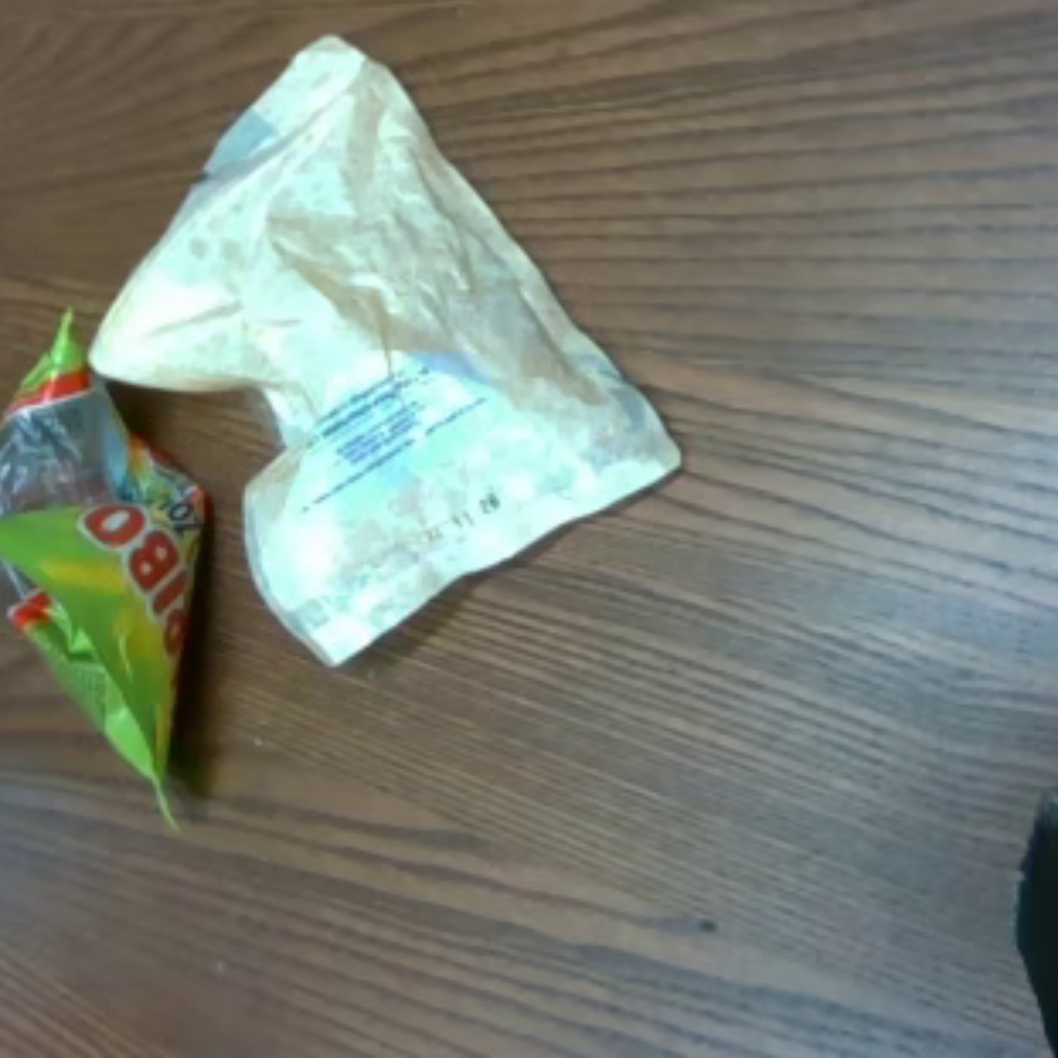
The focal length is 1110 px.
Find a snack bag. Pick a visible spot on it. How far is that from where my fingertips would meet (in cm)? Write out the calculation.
Where the fingertips would meet: pixel (476, 845), depth ≈ 9.5 cm
Snack bag: pixel (76, 515), depth ≈ 38.8 cm
Ahead = object depth - fingertip depth = 38.8 - 9.5 = 29.3 cm
Right of the fingertips ≈ -14.1 cm
Down from the fingertips ≈ -0.8 cm
Straight-line distance = sqrt(ahead^2 + right^2 + down^2) = sqrt(29.3^2 + (-14.1)^2 + (-0.8)^2) = 32.5 cm
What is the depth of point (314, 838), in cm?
38.9
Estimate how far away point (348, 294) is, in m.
0.358
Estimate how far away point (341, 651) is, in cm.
35.7
